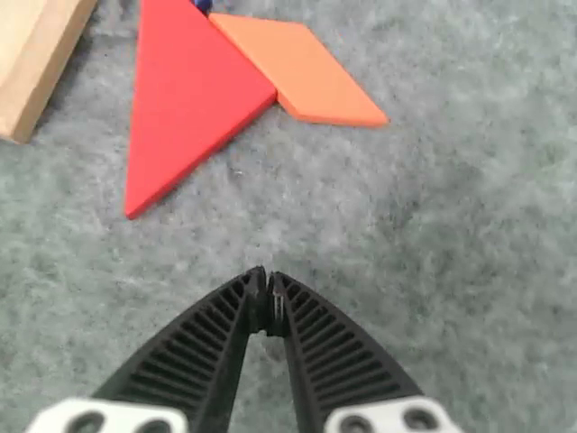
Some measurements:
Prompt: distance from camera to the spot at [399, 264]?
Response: The depth is 15.3 cm.

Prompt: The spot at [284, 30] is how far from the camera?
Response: 15.2 cm.

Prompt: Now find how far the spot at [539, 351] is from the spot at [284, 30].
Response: 15.5 cm or so.

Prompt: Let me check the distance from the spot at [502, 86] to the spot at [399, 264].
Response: It's about 8.9 cm.

